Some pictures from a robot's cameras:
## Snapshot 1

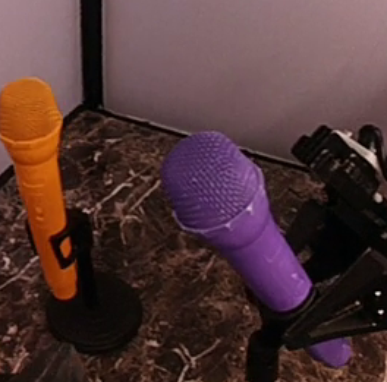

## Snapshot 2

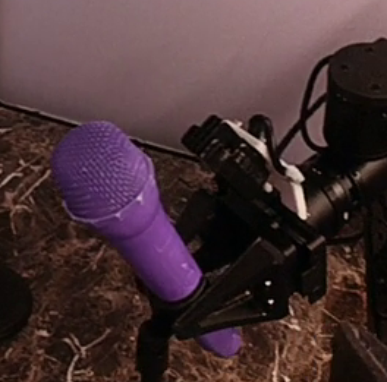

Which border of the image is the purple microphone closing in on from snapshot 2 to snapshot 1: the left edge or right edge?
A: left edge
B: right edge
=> B: right edge
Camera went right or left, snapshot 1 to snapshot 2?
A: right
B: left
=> A: right
